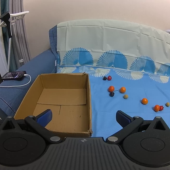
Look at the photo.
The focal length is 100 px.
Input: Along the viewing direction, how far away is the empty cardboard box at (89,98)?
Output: 37 centimetres.
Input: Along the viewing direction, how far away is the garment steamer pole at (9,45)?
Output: 64 centimetres.
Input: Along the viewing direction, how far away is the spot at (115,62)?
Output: 80 centimetres.
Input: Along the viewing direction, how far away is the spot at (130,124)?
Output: 7 centimetres.
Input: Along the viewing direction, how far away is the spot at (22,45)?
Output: 90 centimetres.
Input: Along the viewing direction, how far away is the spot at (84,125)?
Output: 38 centimetres.
